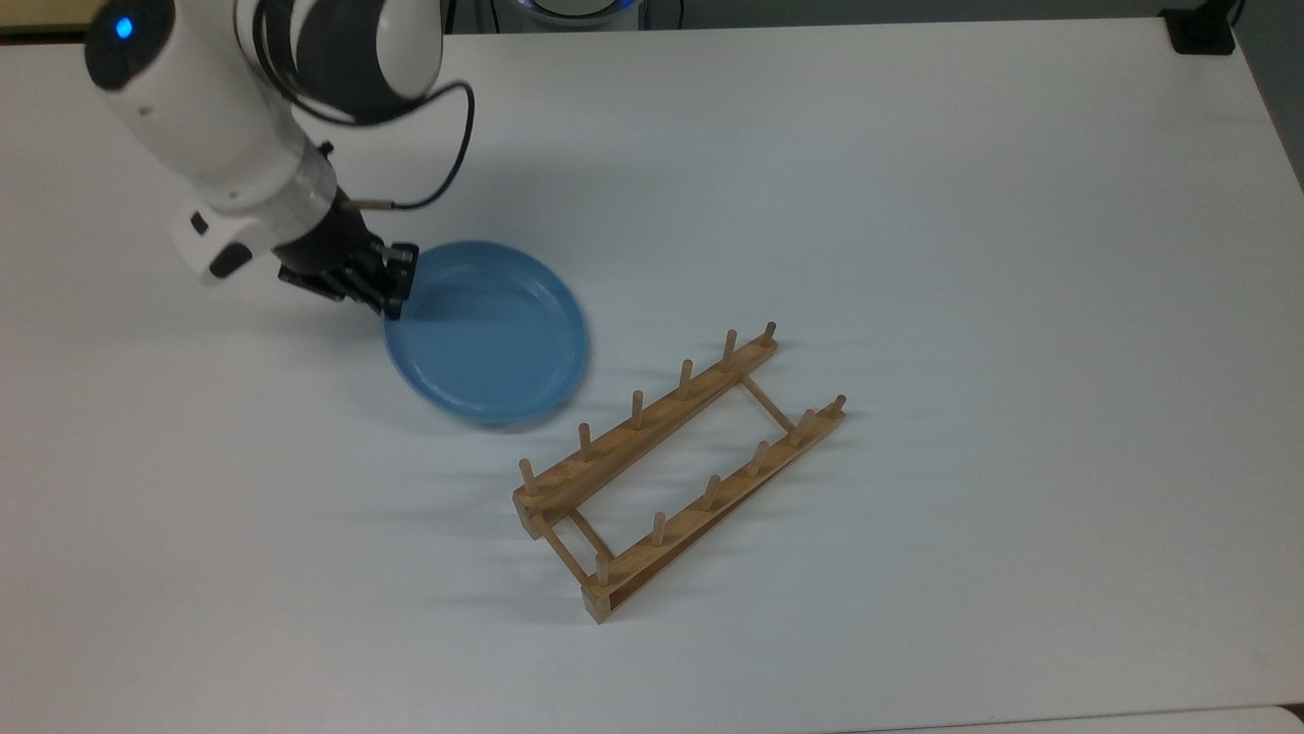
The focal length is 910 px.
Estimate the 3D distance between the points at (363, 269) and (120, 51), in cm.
26.6
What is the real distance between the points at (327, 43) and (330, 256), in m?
0.200
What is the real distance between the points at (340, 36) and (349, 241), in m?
0.202
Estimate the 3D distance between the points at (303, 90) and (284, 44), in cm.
3.4
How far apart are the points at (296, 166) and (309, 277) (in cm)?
17.4
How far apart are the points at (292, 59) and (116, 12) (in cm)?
10.1
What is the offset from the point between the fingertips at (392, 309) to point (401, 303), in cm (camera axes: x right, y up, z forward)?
1.2, 0.5, -1.3
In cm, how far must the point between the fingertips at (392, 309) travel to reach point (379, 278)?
5.1
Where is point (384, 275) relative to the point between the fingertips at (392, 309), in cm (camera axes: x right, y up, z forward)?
0.6, 2.8, -4.6
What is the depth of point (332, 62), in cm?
57.1
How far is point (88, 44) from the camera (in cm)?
55.6
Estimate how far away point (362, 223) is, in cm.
74.4
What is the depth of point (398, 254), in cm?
77.2
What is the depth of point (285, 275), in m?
0.794
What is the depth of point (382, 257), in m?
0.765
